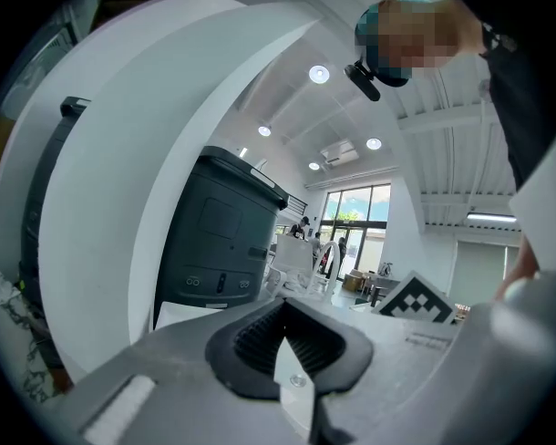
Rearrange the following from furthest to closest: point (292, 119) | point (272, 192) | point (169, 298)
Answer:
point (292, 119) > point (272, 192) > point (169, 298)

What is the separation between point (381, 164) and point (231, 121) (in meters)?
5.707

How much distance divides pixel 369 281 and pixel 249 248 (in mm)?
4222

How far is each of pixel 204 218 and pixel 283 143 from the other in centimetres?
627.1

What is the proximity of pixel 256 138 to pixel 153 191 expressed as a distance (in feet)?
19.920

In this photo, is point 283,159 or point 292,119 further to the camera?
point 283,159

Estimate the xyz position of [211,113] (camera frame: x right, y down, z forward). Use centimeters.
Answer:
(-15.3, -25.0, 25.1)

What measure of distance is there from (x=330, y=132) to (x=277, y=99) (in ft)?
7.030

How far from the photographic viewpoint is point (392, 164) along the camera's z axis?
11.969 feet

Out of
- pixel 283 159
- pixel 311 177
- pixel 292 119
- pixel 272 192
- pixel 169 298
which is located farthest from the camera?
pixel 311 177

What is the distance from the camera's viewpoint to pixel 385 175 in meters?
4.021

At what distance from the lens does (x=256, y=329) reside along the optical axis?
0.063 metres

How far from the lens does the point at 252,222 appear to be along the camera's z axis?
1.934 feet

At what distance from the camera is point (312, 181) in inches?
263.40

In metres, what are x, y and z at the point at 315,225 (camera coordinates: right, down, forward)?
(1.729, 0.143, 6.152)

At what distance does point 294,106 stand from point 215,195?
199.60 inches

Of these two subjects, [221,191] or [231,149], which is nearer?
[221,191]

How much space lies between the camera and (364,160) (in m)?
4.537

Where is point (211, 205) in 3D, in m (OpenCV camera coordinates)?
(-0.237, -0.061, 0.458)

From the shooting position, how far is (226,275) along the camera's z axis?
1.684 feet

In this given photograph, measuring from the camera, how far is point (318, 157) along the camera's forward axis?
563.3 centimetres

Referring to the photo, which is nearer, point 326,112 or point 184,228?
point 184,228

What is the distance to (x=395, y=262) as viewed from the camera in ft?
10.138
